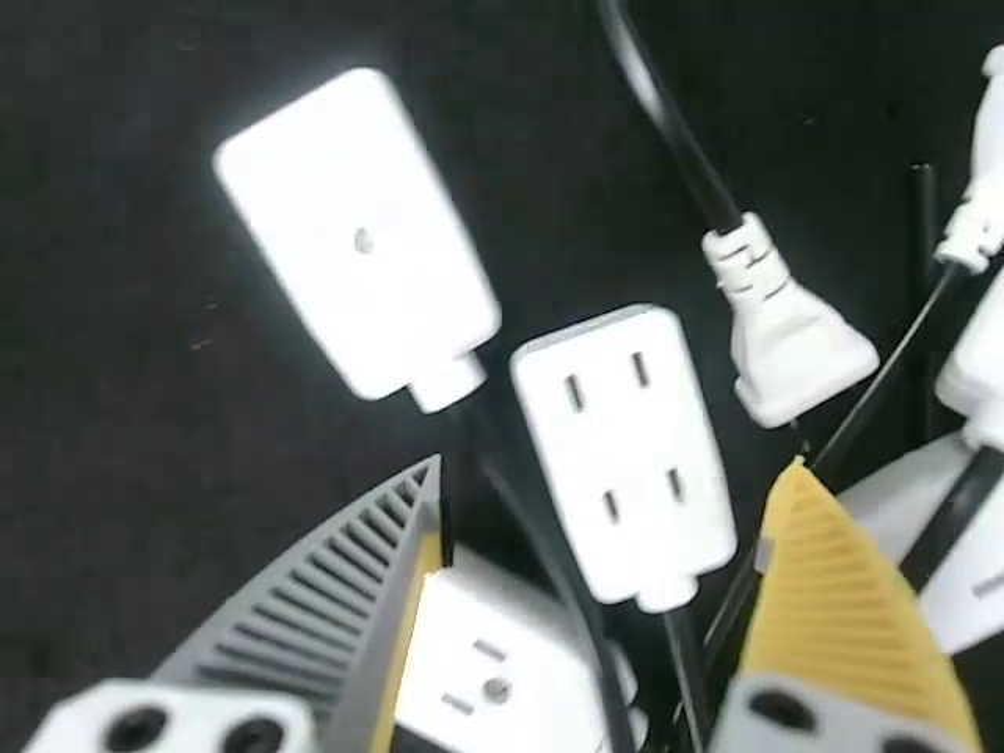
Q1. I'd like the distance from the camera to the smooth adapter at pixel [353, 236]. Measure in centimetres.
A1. Depth: 10.8 centimetres.

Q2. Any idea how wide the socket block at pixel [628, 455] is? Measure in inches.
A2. It measures about 1.1 inches.

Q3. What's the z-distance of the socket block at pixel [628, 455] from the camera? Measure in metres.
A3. Approximately 0.114 metres.

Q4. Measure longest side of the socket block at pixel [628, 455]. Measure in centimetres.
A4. close to 5.1 centimetres

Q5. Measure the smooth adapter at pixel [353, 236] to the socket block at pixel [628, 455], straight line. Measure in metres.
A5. Estimated: 0.055 metres.

